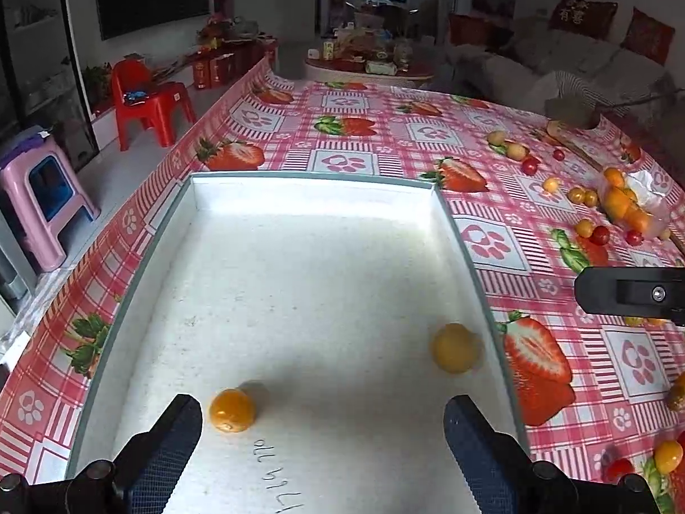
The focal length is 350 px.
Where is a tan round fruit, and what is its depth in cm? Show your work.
Pixel: (455, 349)
Edge pixels: (441, 368), (469, 330)
Size in the image = sqrt((469 - 441)^2 + (368 - 330)^2) = 47 px
Physical size: about 2.7 cm
Distance = focal length * physical size / size in the image = 350 * 2.7 / 47 = 20.1 cm
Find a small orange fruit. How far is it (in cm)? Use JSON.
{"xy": [233, 412], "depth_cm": 15.4}
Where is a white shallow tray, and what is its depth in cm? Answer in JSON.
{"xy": [308, 291], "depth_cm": 22.8}
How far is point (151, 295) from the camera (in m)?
0.204
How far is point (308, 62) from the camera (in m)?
1.646
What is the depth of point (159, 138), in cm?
163.9
